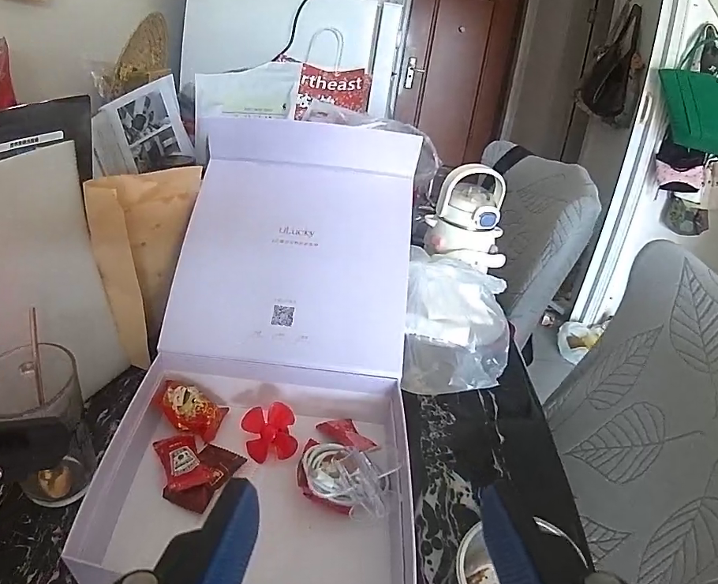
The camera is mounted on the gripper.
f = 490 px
Prompt: So is the open white gift box at pixel (119, 525) further from the camera than 10 centimetres, would you say?
Response: Yes

Prompt: I want to know how far the stick at pixel (36, 351) is from the camera. I need it in cm.
Response: 31.6 centimetres

Prompt: The red plastic propeller at pixel (271, 429) — depth? I need it in cm.
Response: 38.8 centimetres

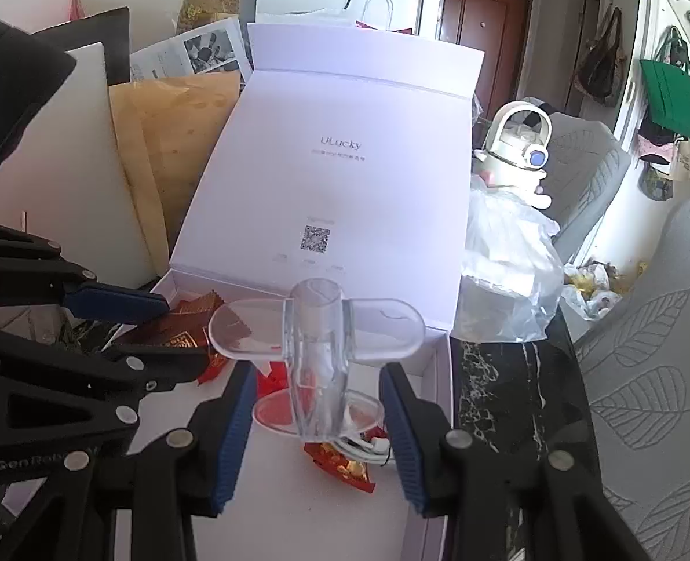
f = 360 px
Prompt: So is the surface at (121, 85) further from the camera than 10 centimetres, would you say?
Response: Yes

Prompt: I want to know how far the surface at (563, 142) is from the camera. I need it in cm.
Response: 58.0 centimetres

Prompt: The surface at (299, 73) — depth? I need it in cm.
Response: 31.1 centimetres

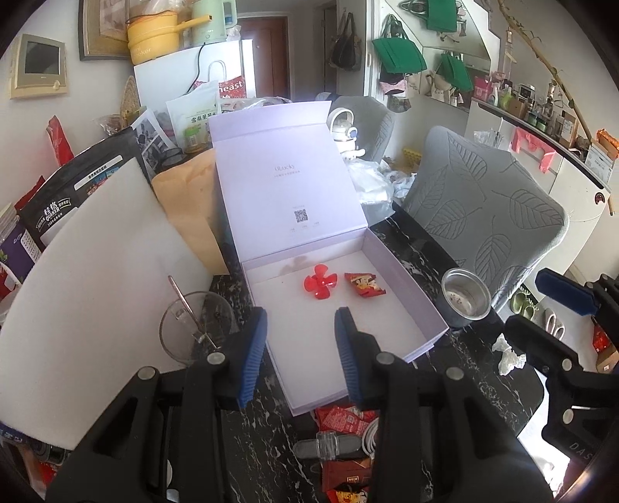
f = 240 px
Prompt: So is the steel cup at pixel (466, 298) further from the camera than 20 centimetres, would you say?
Response: Yes

Prompt: I want to know how far the surface at (321, 138) is from the camera. I need it in cm.
Response: 41.6 centimetres

Prompt: The open pale lilac gift box at pixel (421, 305) — depth? I need it in cm.
Response: 30.6 centimetres

